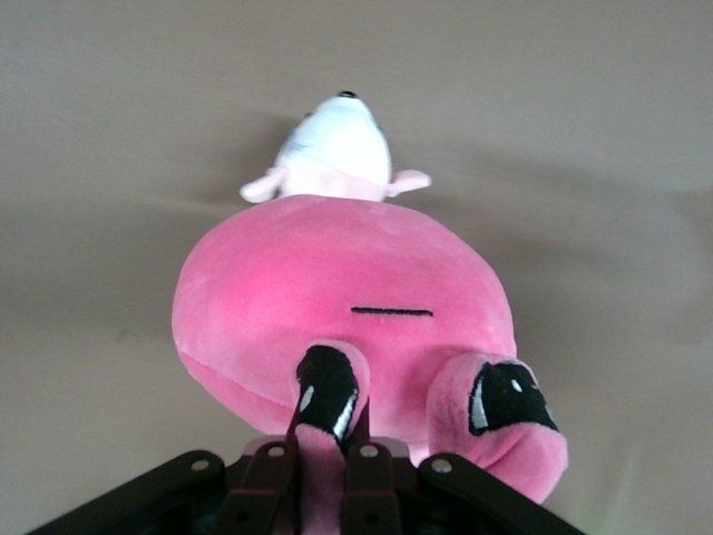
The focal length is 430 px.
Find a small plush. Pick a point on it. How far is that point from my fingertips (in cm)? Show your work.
Where the fingertips would meet: pixel (332, 435), depth ≈ 16.4 cm
Small plush: pixel (320, 305), depth ≈ 18.1 cm
Ahead = object depth − fingertip depth = 18.1 − 16.4 = 1.7 cm
Right of the fingertips ≈ -0.6 cm
Down from the fingertips ≈ -4.8 cm
Straight-line distance = √(ahead² + right² + down²) = √(1.7² + (-0.6)² + (-4.8)²) = 5.1 cm
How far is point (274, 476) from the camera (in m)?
0.104
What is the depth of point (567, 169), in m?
0.582
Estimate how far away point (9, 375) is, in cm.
49.8
